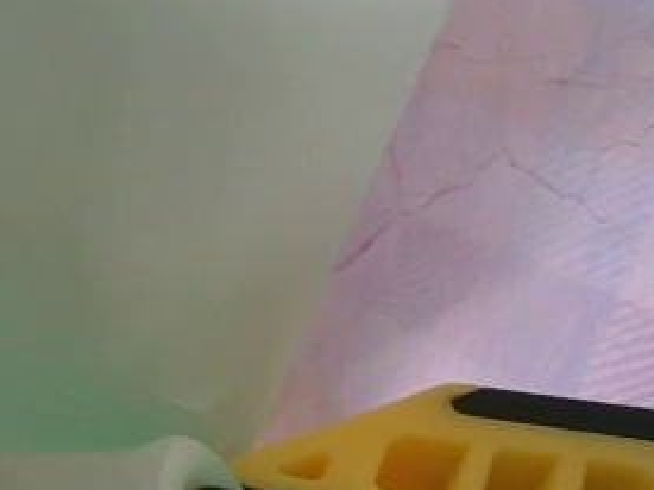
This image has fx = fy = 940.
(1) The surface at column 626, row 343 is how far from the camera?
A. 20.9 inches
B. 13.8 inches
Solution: B.
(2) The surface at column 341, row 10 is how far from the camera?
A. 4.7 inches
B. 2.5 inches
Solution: A.
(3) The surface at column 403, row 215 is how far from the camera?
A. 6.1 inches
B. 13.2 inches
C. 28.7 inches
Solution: A.
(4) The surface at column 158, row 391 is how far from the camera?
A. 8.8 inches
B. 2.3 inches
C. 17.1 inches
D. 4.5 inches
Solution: D.
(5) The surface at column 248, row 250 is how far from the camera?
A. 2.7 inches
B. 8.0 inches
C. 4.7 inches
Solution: C.
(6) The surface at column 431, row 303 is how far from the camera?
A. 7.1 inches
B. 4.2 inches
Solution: A.
